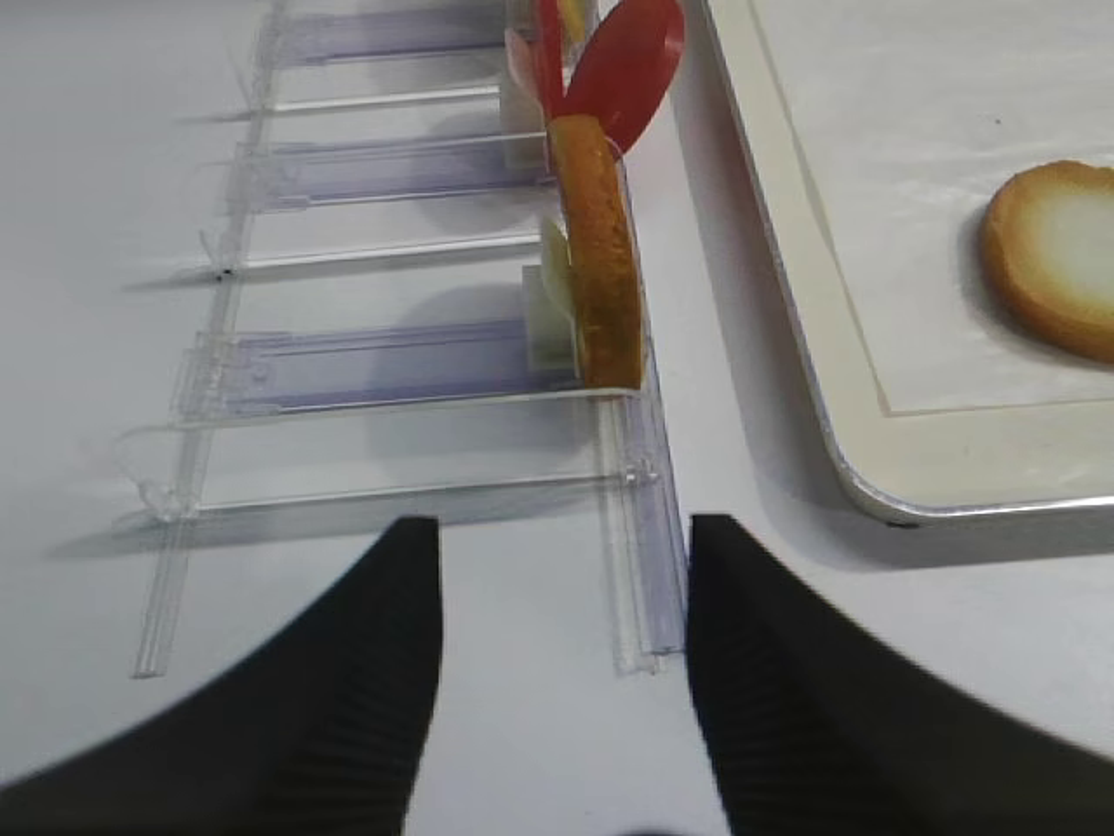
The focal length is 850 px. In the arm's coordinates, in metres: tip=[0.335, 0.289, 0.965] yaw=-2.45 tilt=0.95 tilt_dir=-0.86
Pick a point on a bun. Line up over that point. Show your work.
Bun: at (1046, 242)
Where the gripper would land: (573, 770)
Gap right in the picture ≈ 0.192 m
Gap up in the picture ≈ 0.189 m
Picture right, in the arm's axes = (cos(yaw), sin(yaw)) = (cos(-2.45), sin(-2.45)) = (-0.770, -0.638)
Picture up, in the arm's axes = (-sin(yaw), cos(yaw)) = (0.638, -0.770)
Move = gap right × picture right + gap up × picture up = 0.192 × (-0.770, -0.638) + 0.189 × (0.638, -0.770) = (-0.027, -0.268) m
Goal = tip + move = (0.335, 0.289) + (-0.027, -0.268) = (0.308, 0.021) m
Distance to move = √((-0.027)² + (-0.268)²) = 0.269 m
Already lined up (within 0.02 m)? 0.269 ≥ 0.02, so no
